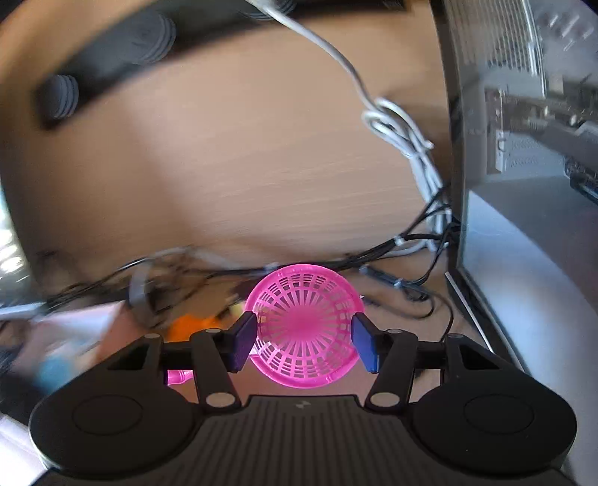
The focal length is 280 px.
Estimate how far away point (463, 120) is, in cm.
18.3
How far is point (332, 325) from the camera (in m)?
0.131
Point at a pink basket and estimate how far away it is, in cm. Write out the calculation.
Pixel: (304, 306)
Edge pixels: (295, 387), (309, 264)
Size in pixels = √((309 − 295)² + (387 − 264)²) = 124 px
Actual size ≈ 6.1 cm
Depth = focal length × actual size ÷ size in pixels = 280 × 6.1 ÷ 124 = 13.8 cm
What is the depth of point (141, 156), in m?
0.283
